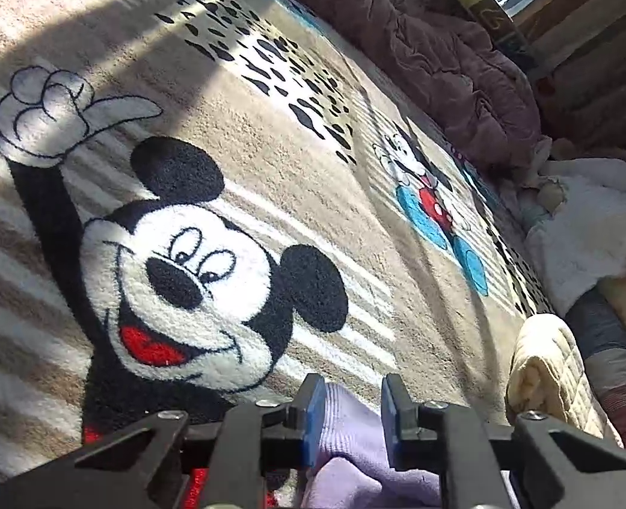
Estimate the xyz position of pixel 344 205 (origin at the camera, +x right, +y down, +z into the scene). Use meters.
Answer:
(0.026, -0.042, 0.379)

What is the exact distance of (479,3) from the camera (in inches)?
48.93

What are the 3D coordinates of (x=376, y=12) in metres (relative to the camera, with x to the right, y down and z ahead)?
(0.149, -0.621, 1.021)

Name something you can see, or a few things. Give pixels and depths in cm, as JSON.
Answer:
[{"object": "Mickey Mouse blanket", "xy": [246, 147], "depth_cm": 32.4}, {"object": "lilac garment", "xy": [354, 453], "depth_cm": 18.1}]

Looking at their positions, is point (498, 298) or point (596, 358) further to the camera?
point (596, 358)

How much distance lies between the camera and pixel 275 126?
385 millimetres

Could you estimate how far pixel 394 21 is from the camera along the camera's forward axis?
3.487 ft

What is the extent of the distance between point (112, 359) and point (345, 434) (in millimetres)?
105

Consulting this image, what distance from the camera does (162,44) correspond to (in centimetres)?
34.1

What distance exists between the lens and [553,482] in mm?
62

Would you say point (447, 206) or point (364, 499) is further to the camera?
point (447, 206)

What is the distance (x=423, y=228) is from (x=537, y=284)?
0.475 metres

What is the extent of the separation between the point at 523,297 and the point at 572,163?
741 mm

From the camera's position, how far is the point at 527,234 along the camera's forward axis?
1.019m

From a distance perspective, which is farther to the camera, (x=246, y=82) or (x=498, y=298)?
(x=498, y=298)

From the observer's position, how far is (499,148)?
1163 mm

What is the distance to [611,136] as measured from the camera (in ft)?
4.806

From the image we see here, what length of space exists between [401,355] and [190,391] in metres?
0.167
